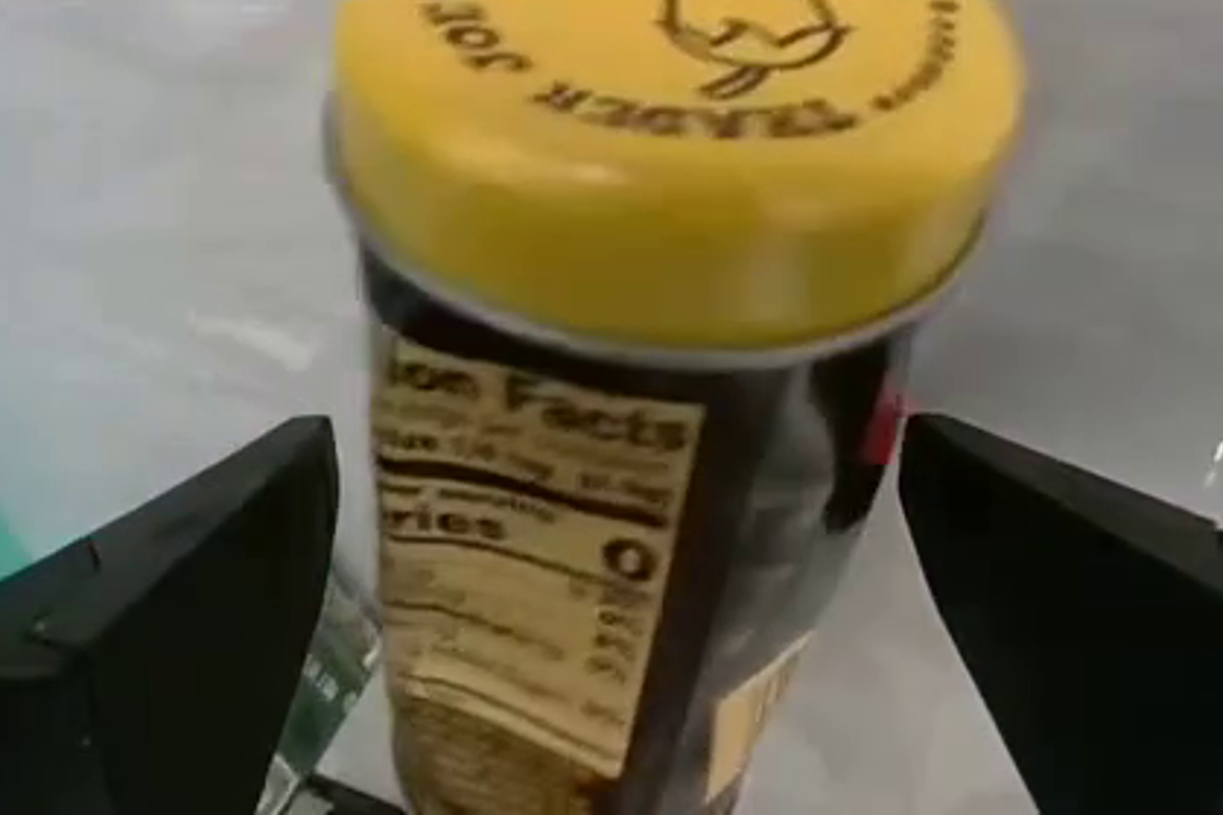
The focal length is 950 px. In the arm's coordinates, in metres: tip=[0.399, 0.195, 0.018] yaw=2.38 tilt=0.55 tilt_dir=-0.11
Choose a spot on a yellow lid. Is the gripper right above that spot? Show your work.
Yellow lid: pixel (681, 71)
Where the gripper would land: (633, 456)
Gap right in the image ≈ 0.006 m
Gap up in the image ≈ 0.054 m
Image right, in the arm's axes = (cos(yaw), sin(yaw)) = (cos(2.38), sin(2.38)) = (-0.724, 0.690)
Image up, in the arm's axes = (-sin(yaw), cos(yaw)) = (-0.690, -0.724)
Move = gap right × image right + gap up × image up = 0.006 × (-0.724, 0.690) + 0.054 × (-0.690, -0.724) = (-0.042, -0.035) m
Goal = tip + move = (0.399, 0.195) + (-0.042, -0.035) = (0.357, 0.160) m
Distance to move = √((-0.042)² + (-0.035)²) = 0.055 m
Lined up (within 0.02 m)? 0.055 ≥ 0.02, so no
